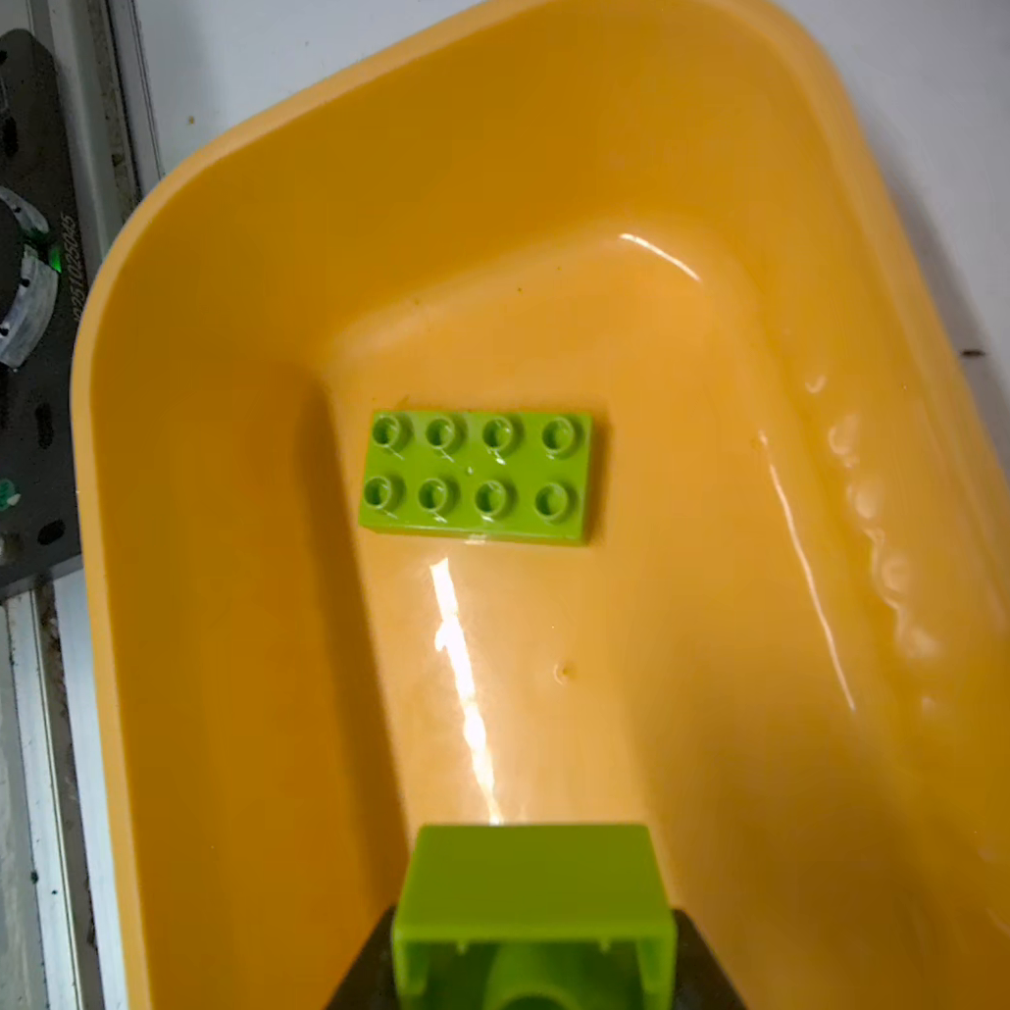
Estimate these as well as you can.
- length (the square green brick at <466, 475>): 0.063m
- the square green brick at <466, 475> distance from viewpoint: 0.177m
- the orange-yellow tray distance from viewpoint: 0.177m
